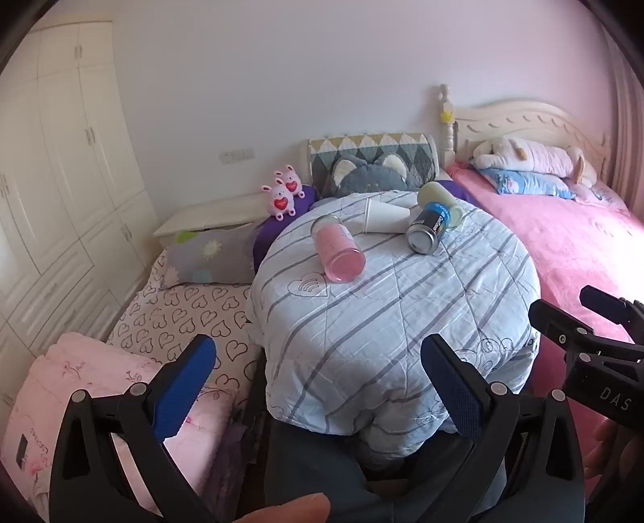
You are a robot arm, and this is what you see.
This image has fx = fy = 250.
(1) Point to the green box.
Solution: I don't see the green box anywhere in the frame.
(2) what depth is the pale green cup at
Solution: Approx. 48.5 cm
(3) Report the depth difference of point (150, 267) with respect to the striped quilt at (382, 322).
Solution: Approx. 144.9 cm
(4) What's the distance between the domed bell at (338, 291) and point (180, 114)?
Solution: This photo doesn't show any domed bell.
(5) Checking: how far is the pink jar from my camera right now?
Solution: Approx. 37.8 cm
